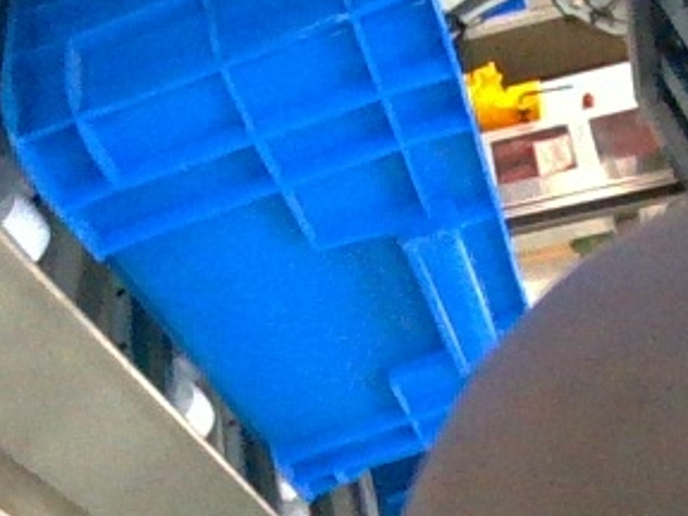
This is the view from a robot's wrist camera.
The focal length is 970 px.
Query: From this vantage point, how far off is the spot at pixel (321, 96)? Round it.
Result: 35 centimeters
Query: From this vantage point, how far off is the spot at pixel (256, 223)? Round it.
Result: 39 centimeters
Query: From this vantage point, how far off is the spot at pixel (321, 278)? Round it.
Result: 42 centimeters
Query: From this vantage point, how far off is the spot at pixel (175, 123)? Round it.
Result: 36 centimeters
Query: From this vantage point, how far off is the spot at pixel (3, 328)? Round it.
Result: 32 centimeters
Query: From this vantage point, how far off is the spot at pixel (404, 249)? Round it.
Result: 39 centimeters
